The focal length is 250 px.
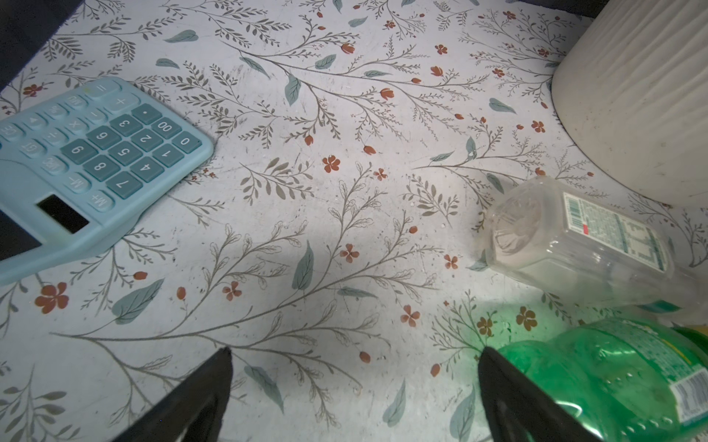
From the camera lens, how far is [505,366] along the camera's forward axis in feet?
0.266

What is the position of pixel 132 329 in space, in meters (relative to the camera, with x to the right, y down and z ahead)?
(-0.141, 0.065, 0.158)

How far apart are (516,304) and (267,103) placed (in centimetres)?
27.4

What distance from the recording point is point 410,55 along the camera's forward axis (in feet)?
0.961

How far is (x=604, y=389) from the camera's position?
0.124m

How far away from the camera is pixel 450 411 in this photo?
0.534ft

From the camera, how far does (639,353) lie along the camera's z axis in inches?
5.20

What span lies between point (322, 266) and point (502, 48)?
34.9cm

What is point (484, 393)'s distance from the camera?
90 millimetres

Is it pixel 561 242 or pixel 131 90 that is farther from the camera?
pixel 131 90

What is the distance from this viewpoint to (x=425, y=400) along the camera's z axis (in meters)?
0.163

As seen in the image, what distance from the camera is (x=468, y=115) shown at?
267mm

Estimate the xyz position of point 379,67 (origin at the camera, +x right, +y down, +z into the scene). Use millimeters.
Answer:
(29, -161, 279)

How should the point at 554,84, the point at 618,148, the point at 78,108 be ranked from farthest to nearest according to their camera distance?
the point at 554,84 > the point at 618,148 > the point at 78,108

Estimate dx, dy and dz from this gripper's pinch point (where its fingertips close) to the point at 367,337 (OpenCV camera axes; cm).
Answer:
(1.0, 2.5, 8.0)

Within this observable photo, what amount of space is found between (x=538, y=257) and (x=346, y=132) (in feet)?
0.589

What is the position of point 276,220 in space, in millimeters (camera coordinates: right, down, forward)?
(-62, -1, 197)

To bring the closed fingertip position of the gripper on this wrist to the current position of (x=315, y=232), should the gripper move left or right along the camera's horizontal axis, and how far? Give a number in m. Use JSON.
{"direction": "left", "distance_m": 0.030}

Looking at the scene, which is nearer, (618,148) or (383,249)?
(383,249)

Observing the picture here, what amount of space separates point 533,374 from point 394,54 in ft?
1.006

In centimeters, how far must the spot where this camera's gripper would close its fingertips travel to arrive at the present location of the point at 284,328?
9.0

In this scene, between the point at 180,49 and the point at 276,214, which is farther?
the point at 180,49

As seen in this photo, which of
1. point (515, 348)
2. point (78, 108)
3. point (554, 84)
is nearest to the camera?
point (515, 348)

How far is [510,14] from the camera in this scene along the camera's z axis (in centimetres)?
35.3

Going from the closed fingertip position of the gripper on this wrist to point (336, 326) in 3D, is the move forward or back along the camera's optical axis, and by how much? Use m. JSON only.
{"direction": "forward", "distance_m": 0.079}

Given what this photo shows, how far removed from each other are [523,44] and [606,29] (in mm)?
104

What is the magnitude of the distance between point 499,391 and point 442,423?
10.7 centimetres
